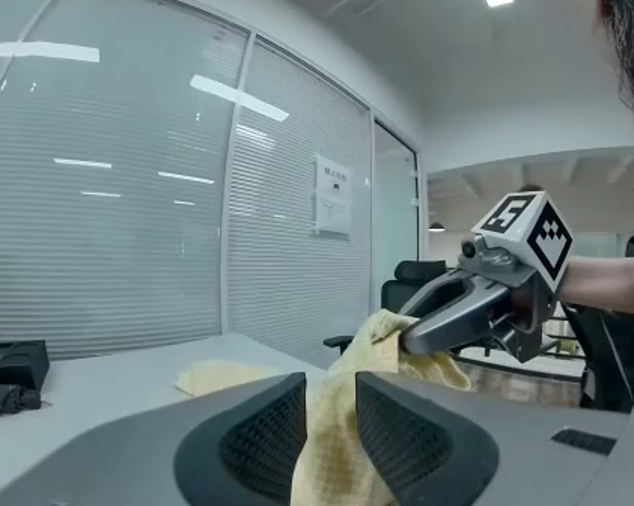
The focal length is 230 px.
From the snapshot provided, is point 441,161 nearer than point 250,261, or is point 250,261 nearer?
point 250,261

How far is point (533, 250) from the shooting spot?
0.457 ft

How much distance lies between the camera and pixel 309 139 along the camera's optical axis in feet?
4.196

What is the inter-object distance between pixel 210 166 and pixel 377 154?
139.0 cm

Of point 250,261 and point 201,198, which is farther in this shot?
point 250,261

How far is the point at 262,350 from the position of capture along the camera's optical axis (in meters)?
0.736

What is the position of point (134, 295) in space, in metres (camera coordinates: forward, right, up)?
(0.704, -0.668, -0.149)

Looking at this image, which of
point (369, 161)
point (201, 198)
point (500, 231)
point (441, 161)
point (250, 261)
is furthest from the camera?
point (441, 161)

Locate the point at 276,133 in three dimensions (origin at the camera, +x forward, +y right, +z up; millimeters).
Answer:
(1128, -218, 635)

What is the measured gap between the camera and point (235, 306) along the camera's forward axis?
3.171ft

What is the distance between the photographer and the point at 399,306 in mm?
1312

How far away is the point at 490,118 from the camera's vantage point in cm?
184.1

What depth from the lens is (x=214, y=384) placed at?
1.498ft

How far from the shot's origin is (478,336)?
15.7 centimetres

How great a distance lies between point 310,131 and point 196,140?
682 mm

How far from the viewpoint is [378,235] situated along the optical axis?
5.732 ft

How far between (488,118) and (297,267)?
2522mm

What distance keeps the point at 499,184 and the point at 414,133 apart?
244.1 centimetres

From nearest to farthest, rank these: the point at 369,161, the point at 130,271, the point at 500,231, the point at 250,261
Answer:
the point at 500,231 → the point at 130,271 → the point at 250,261 → the point at 369,161

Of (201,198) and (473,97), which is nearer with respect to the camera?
(201,198)

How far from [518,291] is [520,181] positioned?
4636mm

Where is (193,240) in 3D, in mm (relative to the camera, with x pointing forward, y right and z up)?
(861, -498, 55)

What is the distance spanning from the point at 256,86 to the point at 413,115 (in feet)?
6.527
